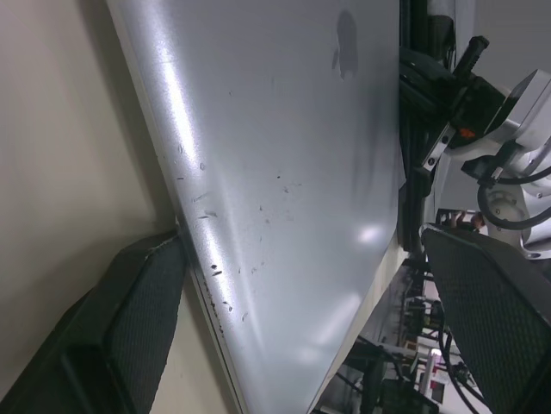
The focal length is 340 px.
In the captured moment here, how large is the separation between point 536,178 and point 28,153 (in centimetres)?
32.0

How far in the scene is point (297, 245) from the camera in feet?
0.414

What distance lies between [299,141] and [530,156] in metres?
0.231

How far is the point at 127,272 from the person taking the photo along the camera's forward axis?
6.9 cm

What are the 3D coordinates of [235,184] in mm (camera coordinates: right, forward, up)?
(-11, 92, 6)

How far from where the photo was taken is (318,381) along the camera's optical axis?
0.602ft

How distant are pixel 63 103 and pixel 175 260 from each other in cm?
4.2

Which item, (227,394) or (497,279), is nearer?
(497,279)

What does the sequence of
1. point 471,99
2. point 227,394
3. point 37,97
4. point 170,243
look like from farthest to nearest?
point 471,99 → point 227,394 → point 170,243 → point 37,97

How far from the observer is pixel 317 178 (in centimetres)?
13.6

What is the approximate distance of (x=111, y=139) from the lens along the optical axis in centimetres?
7.3

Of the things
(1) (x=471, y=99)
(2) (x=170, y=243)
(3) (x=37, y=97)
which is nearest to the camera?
(3) (x=37, y=97)

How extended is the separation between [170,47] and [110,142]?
24mm

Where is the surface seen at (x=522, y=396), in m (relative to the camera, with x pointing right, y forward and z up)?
(0.044, 0.060, -0.034)

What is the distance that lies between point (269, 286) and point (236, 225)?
2.9 cm

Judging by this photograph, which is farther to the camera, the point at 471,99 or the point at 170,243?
the point at 471,99

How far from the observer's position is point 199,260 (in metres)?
0.087

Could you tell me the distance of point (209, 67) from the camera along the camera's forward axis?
0.259ft

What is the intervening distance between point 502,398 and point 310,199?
0.084 m

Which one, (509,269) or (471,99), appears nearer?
(509,269)

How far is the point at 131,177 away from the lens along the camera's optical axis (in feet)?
0.257

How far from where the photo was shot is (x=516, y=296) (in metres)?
0.061

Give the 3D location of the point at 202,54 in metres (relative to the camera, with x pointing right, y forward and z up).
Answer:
(-0.017, 0.077, 0.035)
